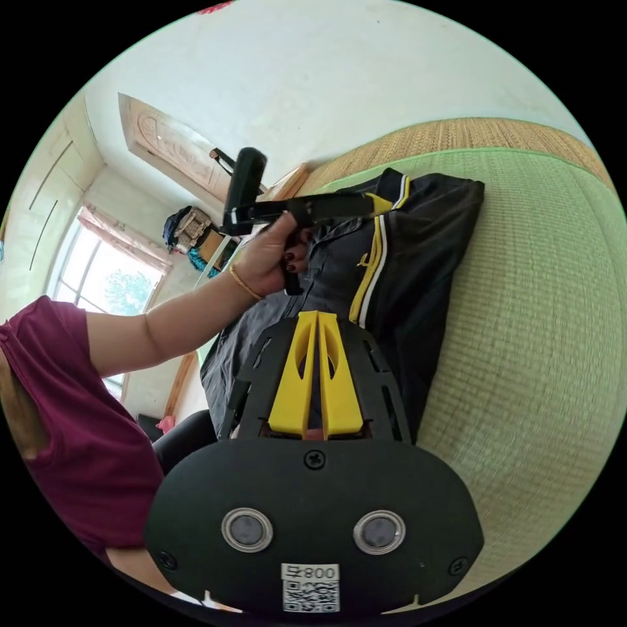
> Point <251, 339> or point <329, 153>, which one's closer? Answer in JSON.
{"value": "point <251, 339>"}
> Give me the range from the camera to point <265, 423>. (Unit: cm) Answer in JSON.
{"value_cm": 6.0}
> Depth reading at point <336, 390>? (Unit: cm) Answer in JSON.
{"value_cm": 7.1}
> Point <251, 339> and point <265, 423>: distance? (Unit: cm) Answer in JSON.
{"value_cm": 35.1}
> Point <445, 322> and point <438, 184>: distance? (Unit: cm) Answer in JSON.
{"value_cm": 24.8}
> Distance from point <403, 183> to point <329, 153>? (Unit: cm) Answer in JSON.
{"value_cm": 65.6}
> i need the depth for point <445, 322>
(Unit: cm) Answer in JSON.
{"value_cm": 15.6}
